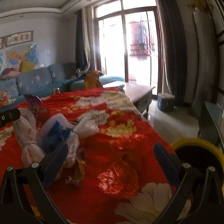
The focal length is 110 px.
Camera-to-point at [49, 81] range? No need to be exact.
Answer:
2.3 metres
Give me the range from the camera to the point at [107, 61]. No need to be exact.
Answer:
2.6 metres
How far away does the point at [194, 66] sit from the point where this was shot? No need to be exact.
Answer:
1.3 metres
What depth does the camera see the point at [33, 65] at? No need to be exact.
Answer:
2.0 metres
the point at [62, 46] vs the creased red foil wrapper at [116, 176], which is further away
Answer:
The point at [62, 46]
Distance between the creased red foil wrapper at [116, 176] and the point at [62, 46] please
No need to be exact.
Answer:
3.6 metres
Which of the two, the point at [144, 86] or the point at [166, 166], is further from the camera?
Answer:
The point at [144, 86]
